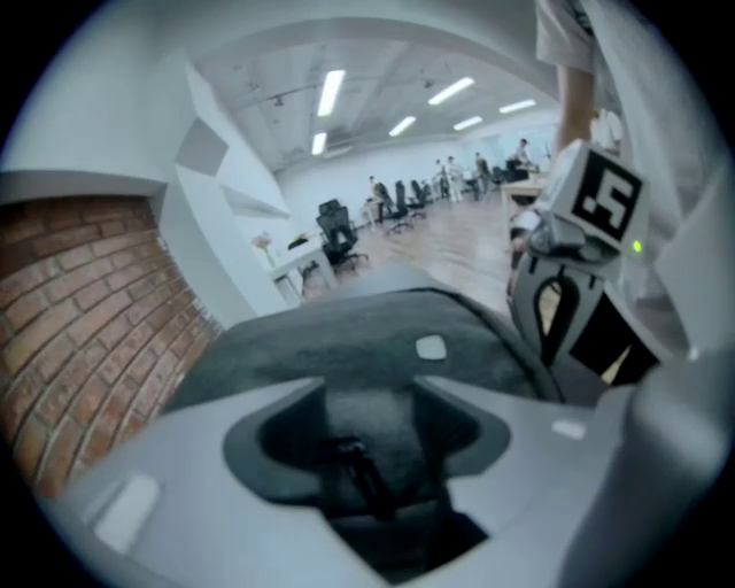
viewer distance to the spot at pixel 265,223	2218mm
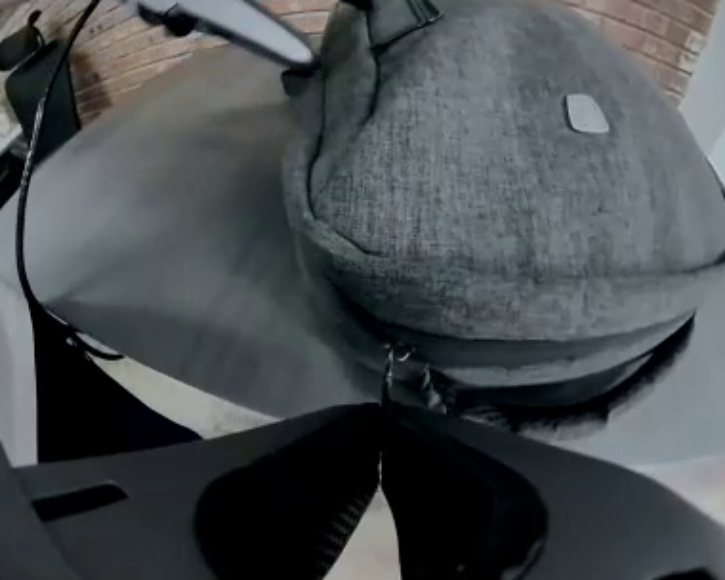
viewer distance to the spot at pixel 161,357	164mm
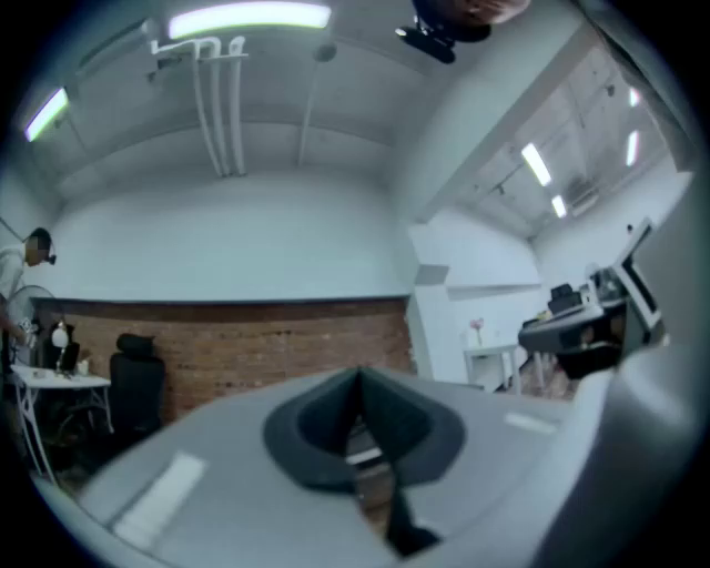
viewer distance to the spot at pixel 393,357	1334mm
